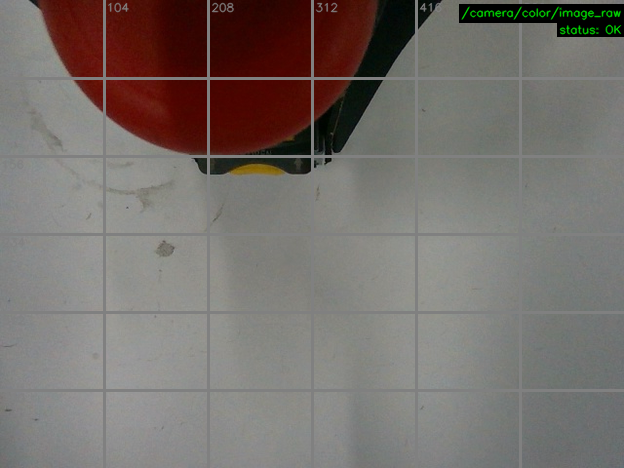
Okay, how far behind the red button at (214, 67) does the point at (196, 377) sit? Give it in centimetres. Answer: 7.2 cm.
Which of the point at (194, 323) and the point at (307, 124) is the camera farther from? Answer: The point at (194, 323).
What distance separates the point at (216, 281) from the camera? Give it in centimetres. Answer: 12.1 cm.
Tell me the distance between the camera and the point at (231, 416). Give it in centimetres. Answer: 13.0 cm.
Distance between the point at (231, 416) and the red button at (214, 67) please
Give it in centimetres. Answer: 11.4 cm.
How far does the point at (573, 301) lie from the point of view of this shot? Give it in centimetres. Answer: 12.1 cm.
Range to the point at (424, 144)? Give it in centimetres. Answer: 11.2 cm.
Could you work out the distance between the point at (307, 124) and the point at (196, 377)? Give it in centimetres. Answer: 9.9 cm.
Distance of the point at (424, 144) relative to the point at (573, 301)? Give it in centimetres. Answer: 6.8 cm.
